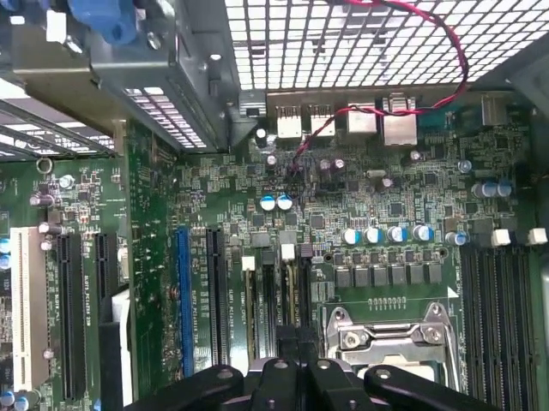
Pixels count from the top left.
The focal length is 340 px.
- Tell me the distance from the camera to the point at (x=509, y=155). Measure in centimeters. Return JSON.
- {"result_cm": 19.8}
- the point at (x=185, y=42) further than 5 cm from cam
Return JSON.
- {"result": true}
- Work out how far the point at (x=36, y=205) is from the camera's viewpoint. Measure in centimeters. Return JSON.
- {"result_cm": 18.2}
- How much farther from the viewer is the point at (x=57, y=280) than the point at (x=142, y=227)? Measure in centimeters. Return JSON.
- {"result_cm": 5.6}
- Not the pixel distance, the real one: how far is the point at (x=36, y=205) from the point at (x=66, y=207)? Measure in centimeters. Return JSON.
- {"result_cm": 1.5}
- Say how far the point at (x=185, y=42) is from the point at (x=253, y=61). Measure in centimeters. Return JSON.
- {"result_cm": 4.0}
